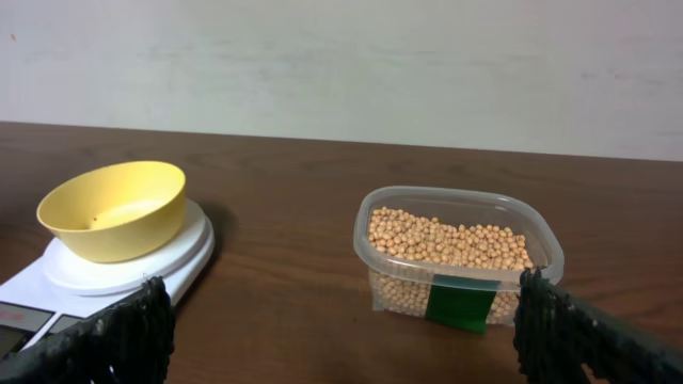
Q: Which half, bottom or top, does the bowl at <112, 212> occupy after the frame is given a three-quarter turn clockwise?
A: bottom
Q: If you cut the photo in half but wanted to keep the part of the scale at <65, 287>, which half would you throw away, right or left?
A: right
